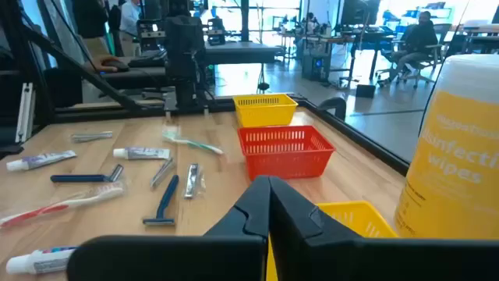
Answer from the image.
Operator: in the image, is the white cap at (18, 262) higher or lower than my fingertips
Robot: Lower
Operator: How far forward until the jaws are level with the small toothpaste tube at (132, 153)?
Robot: Approx. 34.4 cm
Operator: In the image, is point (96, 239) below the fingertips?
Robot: Yes
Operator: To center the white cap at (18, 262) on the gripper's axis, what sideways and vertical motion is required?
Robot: Left by 24.3 cm, down by 14.9 cm
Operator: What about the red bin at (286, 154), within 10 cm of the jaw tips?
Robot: No
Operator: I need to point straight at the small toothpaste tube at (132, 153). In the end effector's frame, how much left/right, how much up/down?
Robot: Left by 22.8 cm, down by 13.3 cm
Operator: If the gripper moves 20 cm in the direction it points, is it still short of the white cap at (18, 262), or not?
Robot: No
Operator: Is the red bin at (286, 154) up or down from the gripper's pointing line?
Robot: Down
